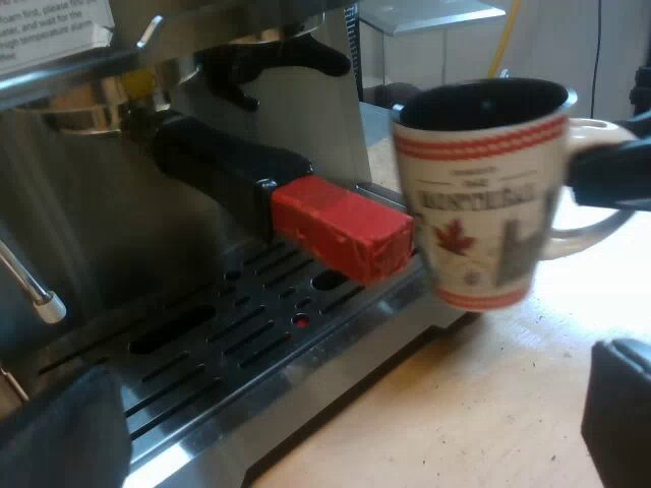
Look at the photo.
**Question:** Let me know the depth of the surface at x=572, y=272.
**Answer:** Around 0.470 metres.

**Question:** What's the depth to the surface at x=628, y=105?
**Answer:** Around 1.057 metres.

**Question:** From the camera's point of view, is the surface at x=354, y=259 or the surface at x=450, y=272 farther away?
**Answer:** The surface at x=450, y=272.

**Question:** i need the depth for the surface at x=205, y=473
**Answer:** Around 0.295 metres.

**Question:** Range to the surface at x=609, y=35?
**Answer:** Around 1.020 metres.

**Question:** Estimate the distance that separates the surface at x=354, y=259 and the surface at x=609, y=35.
**Answer:** Around 1.020 metres.

**Question:** So how far away from us is the surface at x=382, y=367 in this picture?
**Answer:** Around 0.398 metres.

